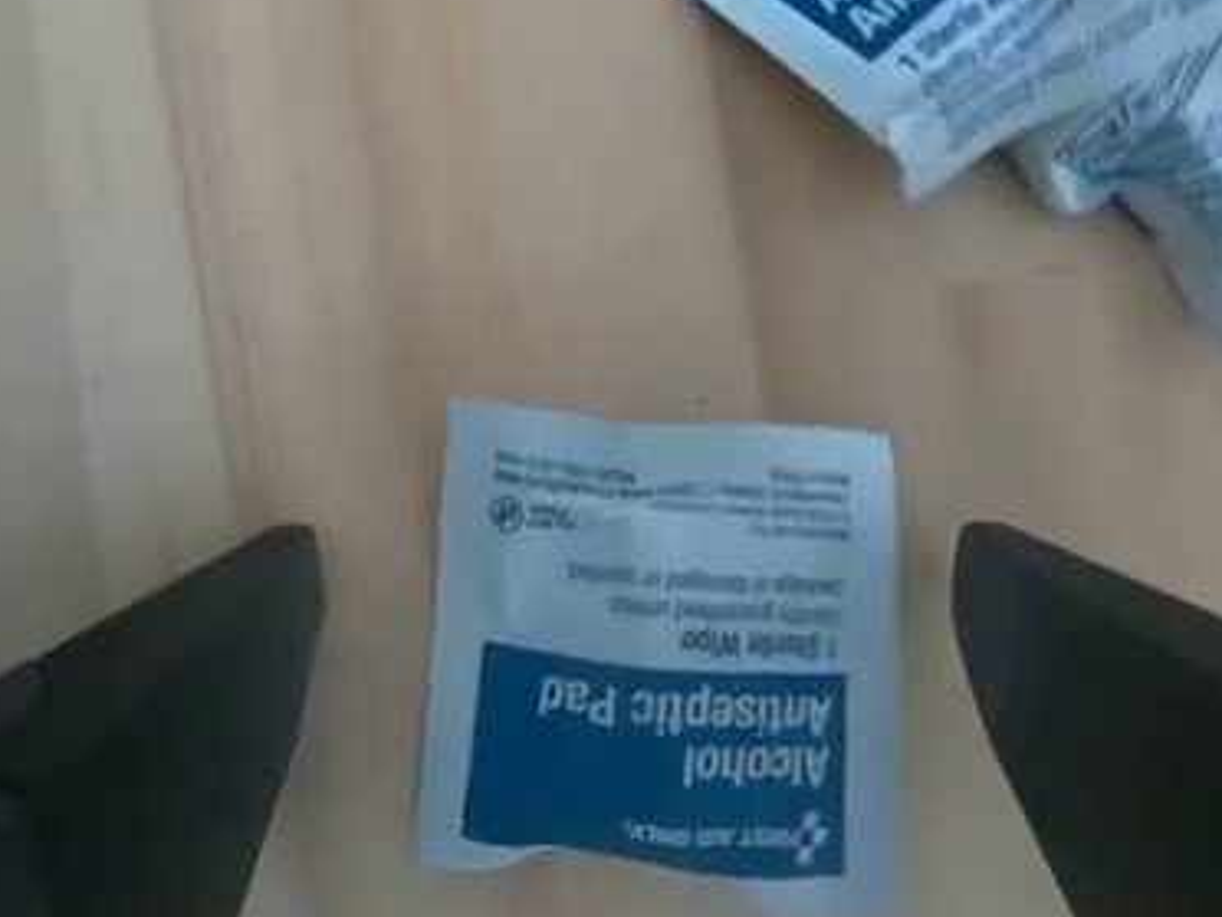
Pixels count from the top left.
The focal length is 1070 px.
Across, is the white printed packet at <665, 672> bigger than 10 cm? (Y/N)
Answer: N
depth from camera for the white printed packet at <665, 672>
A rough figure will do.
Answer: 4 in from the camera.
